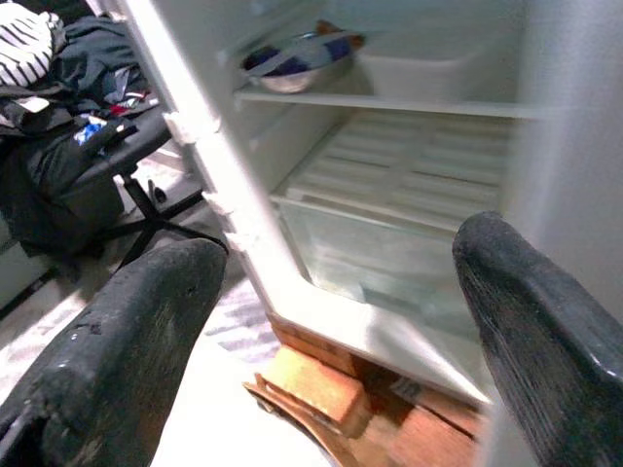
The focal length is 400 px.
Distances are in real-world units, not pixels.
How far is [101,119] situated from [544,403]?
113.1 centimetres

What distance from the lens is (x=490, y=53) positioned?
0.349 meters

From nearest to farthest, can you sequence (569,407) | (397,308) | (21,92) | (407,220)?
(569,407), (407,220), (397,308), (21,92)

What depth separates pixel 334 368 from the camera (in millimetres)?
820

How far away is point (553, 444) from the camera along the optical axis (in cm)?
6.5

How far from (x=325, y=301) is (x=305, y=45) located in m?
0.452

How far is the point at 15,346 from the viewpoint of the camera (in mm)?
1198

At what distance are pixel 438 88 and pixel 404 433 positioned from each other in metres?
0.518

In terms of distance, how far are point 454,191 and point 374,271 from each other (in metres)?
0.201

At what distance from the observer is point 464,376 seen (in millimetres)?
565

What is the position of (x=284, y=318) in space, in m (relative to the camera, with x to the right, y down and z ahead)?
(-0.047, 0.171, 0.749)

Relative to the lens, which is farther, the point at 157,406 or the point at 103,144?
the point at 103,144

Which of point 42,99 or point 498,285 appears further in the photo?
point 42,99

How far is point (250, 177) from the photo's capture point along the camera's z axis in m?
0.592

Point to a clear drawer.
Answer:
(389, 277)

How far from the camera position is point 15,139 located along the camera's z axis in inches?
36.69

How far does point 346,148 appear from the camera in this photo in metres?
0.650

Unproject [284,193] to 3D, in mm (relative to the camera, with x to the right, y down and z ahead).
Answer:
(-40, -59, 641)
